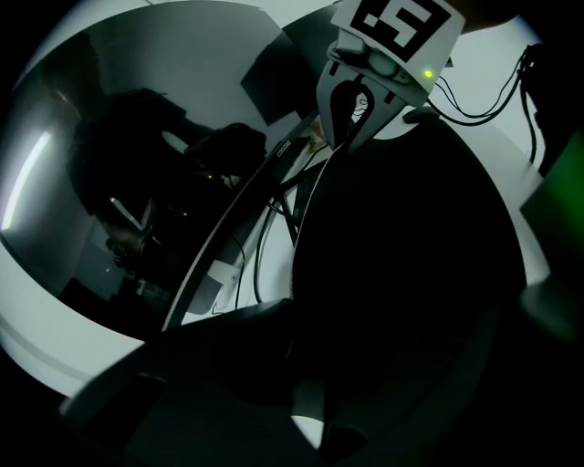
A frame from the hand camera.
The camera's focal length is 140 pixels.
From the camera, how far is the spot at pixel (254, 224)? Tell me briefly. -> Approximately 31 cm.
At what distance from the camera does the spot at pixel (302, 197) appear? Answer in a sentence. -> It's roughly 24 cm from the lens.
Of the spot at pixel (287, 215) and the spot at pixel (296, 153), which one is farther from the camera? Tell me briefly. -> the spot at pixel (296, 153)
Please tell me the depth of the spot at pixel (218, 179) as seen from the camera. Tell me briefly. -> Maybe 14 cm.
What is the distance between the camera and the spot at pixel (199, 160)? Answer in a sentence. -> I'd say 12 cm.
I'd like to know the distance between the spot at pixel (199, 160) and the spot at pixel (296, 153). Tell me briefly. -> Best guess: 35 cm.
